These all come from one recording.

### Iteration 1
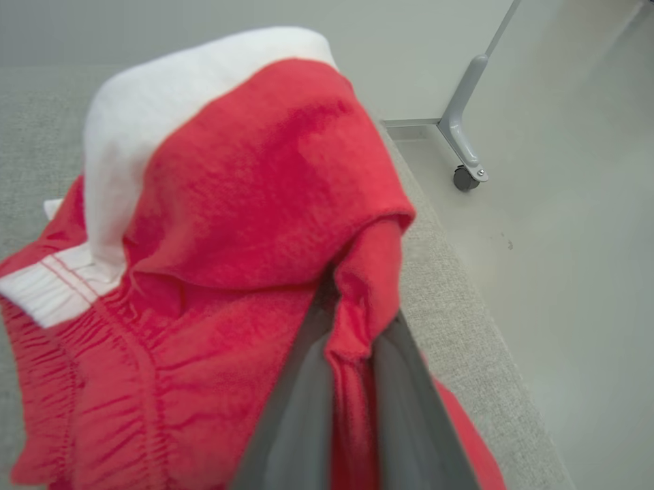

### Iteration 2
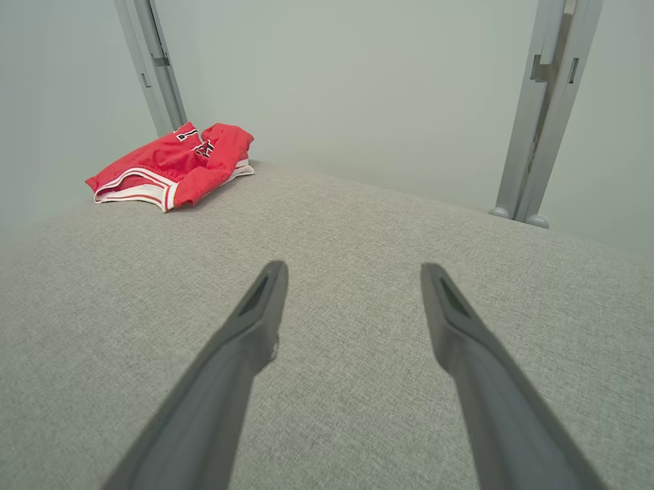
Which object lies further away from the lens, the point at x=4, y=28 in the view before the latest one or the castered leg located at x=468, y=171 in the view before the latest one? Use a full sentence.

Of the pair the point at x=4, y=28 in the view before the latest one and the castered leg located at x=468, y=171 in the view before the latest one, the one farther out is the castered leg located at x=468, y=171 in the view before the latest one.

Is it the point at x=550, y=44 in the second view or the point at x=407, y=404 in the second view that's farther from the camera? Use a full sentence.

From the camera's viewpoint, the farther of the point at x=550, y=44 in the second view and the point at x=407, y=404 in the second view is the point at x=550, y=44 in the second view.

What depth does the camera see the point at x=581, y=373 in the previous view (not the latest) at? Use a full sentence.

The point at x=581, y=373 in the previous view (not the latest) has a depth from the camera of 58.5 cm.

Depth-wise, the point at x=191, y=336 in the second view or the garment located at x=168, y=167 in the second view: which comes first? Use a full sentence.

The nearer to the camera, of the point at x=191, y=336 in the second view and the garment located at x=168, y=167 in the second view, is the point at x=191, y=336 in the second view.

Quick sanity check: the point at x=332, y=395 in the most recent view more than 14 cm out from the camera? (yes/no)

yes

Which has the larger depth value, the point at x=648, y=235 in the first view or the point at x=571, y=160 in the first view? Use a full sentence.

Looking at the point at x=648, y=235 in the first view and the point at x=571, y=160 in the first view, the one further back is the point at x=571, y=160 in the first view.

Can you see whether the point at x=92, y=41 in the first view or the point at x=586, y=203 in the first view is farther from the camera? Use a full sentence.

Looking at the point at x=92, y=41 in the first view and the point at x=586, y=203 in the first view, the one further back is the point at x=586, y=203 in the first view.

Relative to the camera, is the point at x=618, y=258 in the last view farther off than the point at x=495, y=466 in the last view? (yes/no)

yes

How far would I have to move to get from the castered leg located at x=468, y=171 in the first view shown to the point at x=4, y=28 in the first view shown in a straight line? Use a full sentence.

Measured point to point, the castered leg located at x=468, y=171 in the first view shown and the point at x=4, y=28 in the first view shown are 85.7 cm apart.

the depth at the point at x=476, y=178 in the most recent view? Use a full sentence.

From the lens, the point at x=476, y=178 in the most recent view is about 63.9 cm away.

